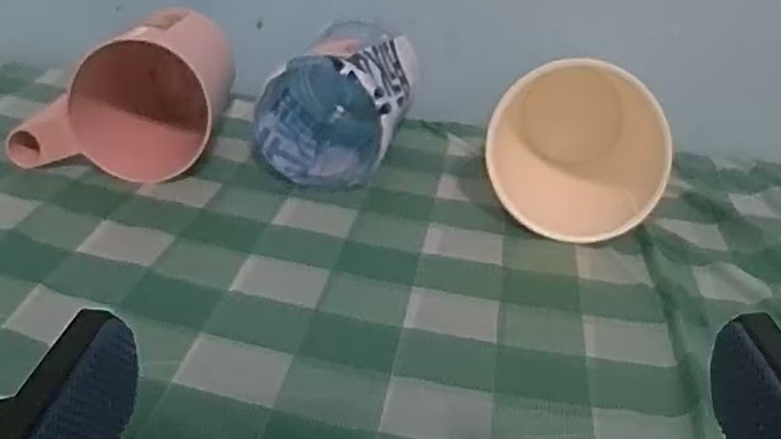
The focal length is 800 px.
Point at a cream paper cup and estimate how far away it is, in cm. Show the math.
Position in the image: (576, 139)
Opposite edges: (486, 151), (672, 151)
Span in pixels = 672 - 486 = 186 px
True span ≈ 8.6 cm
Depth = focal length · true span / span in pixels = 800 · 8.6 / 186 = 37.0 cm
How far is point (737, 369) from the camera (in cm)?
10.5
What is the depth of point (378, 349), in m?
0.264
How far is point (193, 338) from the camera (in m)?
0.255
